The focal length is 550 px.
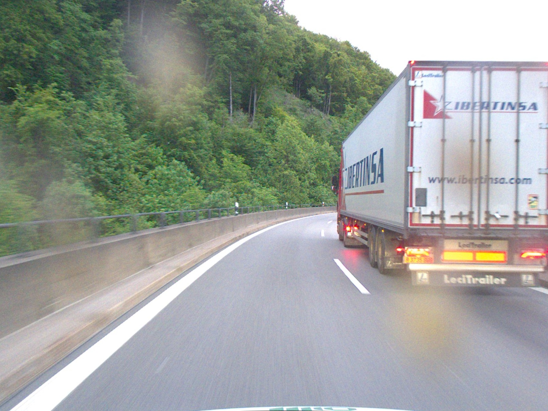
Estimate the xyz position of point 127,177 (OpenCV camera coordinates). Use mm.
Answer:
(-19547, -3601, 74408)

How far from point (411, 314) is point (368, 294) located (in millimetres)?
1134

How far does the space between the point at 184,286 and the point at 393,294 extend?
3704 mm

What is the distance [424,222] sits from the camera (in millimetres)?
8801

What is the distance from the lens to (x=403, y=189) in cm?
894

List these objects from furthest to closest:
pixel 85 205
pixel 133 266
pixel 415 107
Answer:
pixel 85 205 > pixel 133 266 > pixel 415 107

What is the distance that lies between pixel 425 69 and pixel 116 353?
620 centimetres

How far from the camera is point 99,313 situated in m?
6.82

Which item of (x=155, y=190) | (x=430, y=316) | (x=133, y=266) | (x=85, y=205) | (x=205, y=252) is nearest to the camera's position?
(x=430, y=316)

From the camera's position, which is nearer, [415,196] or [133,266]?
[415,196]

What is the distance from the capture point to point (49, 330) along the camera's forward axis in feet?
19.7

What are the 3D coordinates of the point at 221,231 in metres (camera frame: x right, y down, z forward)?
(-2.17, 1.01, 23.00)

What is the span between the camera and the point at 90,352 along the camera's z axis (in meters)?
5.60

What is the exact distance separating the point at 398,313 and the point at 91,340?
4.29 meters

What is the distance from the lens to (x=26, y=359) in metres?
4.84

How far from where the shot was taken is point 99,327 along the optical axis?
6.49 meters

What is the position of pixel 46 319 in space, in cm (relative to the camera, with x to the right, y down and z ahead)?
(-271, 129, 663)

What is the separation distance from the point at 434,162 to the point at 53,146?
67299mm

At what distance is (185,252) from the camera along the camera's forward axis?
15769 millimetres

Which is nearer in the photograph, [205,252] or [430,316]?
[430,316]

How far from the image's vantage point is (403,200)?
896 cm

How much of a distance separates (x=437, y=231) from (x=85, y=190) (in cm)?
6189

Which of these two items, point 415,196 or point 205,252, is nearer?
point 415,196
